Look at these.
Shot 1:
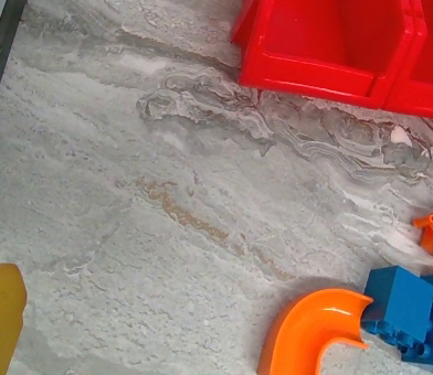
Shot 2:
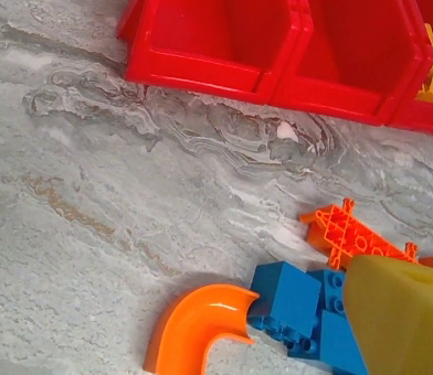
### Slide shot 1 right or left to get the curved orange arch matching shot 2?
left

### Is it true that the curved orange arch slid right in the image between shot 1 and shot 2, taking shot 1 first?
no

